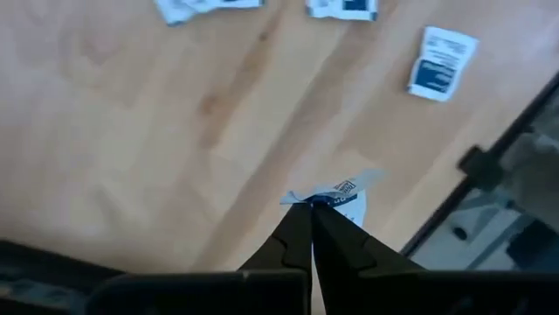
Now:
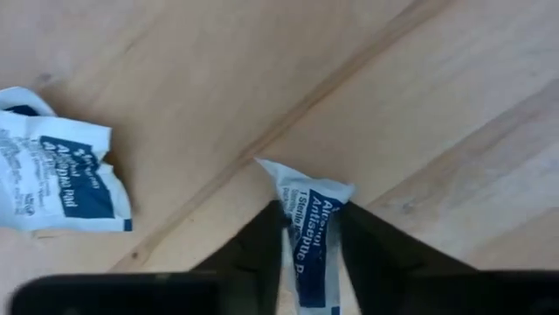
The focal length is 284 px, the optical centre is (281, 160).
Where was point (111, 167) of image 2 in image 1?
out of view
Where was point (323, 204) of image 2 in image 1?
moved
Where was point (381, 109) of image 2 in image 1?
out of view
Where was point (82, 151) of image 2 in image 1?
out of view
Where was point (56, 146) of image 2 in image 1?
out of view
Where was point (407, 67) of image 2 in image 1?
out of view
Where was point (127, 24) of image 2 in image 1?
out of view
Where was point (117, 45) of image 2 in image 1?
out of view
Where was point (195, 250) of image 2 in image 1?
[302, 21]
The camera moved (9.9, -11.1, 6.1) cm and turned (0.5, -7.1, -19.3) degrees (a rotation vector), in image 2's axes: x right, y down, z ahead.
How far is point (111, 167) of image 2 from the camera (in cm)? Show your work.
Match in image 1: out of view, so can't triangulate
Depth by eye ≈ 9.4 cm
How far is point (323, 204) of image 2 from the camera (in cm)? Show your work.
Match in image 1: it moved, so can't triangulate
Depth by eye ≈ 9.2 cm
